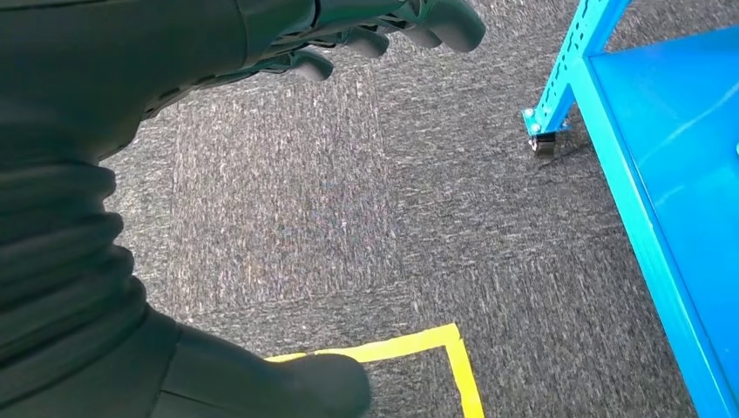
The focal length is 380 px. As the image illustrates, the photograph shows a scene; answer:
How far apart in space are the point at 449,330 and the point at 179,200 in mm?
233

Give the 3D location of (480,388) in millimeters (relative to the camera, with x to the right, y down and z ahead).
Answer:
(68, 113, 230)

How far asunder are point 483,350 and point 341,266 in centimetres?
10.9

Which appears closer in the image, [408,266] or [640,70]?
[640,70]

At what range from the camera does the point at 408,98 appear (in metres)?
0.301

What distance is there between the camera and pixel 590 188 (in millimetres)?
259

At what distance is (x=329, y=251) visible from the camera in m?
0.274

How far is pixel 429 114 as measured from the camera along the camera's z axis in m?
0.293

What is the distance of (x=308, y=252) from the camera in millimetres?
276

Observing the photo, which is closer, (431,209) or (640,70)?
(640,70)

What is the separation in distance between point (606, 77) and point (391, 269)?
16.7cm

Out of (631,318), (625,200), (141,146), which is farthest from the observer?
(141,146)

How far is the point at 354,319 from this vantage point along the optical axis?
0.257 m

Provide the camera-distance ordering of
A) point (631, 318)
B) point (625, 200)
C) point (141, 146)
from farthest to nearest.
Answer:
point (141, 146) > point (631, 318) > point (625, 200)

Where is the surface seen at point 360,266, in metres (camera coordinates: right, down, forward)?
(-0.007, 0.043, 0.267)

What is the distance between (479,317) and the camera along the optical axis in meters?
0.244

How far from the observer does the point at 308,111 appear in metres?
0.311

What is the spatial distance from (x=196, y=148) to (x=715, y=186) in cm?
33.5

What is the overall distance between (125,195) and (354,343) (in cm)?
22.8

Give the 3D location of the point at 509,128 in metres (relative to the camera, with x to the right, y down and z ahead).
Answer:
(0.104, -0.058, 0.281)

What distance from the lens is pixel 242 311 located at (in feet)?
0.889

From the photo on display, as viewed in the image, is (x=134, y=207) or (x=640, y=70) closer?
(x=640, y=70)

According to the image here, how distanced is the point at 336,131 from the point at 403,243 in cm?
10.6
